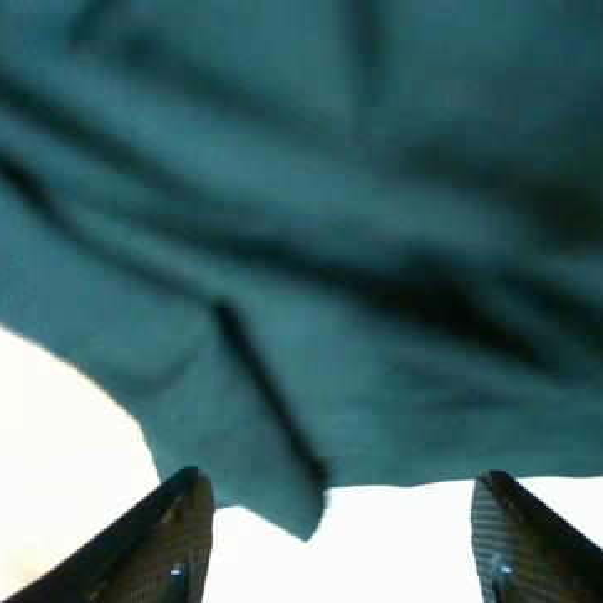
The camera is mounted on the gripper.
the dark fabric at (x=424, y=242) lateral offset from jaws: right 2.5 cm
Up/down (gripper camera) from the tool axis to the dark fabric at (x=424, y=242): up
the dark fabric at (x=424, y=242) range from camera: 16.1 cm
